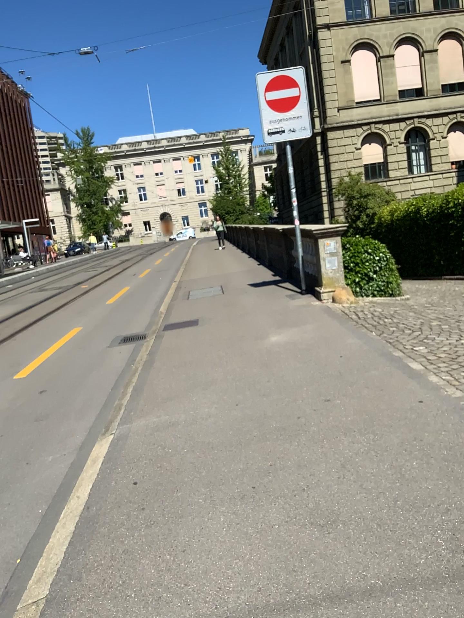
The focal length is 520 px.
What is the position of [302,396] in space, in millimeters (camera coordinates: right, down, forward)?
(520, 668, 3895)

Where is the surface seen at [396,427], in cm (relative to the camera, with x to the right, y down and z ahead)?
(99, 73, 313)

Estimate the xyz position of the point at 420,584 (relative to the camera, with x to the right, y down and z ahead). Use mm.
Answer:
(682, 1009, 1885)

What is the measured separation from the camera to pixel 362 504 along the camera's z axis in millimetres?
2422

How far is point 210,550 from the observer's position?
7.43ft

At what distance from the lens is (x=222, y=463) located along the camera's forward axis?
3057mm

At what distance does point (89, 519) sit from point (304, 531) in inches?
45.1

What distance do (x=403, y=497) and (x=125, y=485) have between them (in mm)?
1523

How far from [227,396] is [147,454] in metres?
0.97

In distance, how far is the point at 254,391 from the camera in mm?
4152

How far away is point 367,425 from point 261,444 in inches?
26.5

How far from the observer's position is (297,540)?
223cm

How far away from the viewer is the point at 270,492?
104 inches

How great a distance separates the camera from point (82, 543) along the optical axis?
2.50m

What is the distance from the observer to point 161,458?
323 centimetres

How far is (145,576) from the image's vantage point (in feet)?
7.11
